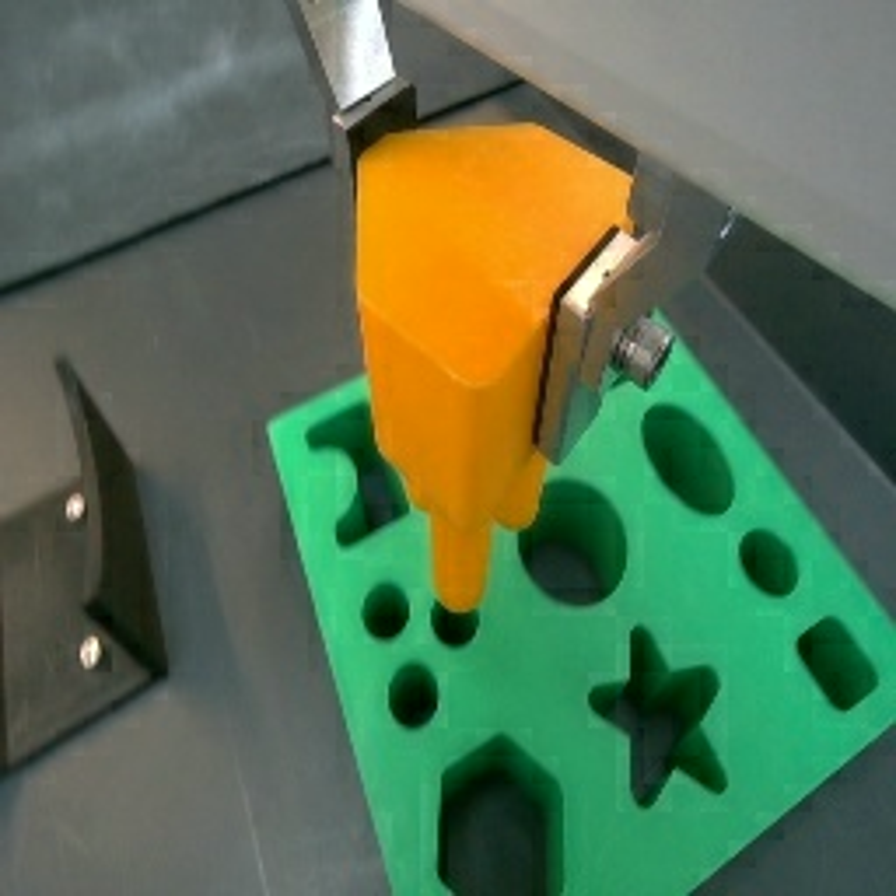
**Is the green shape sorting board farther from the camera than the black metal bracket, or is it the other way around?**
The black metal bracket

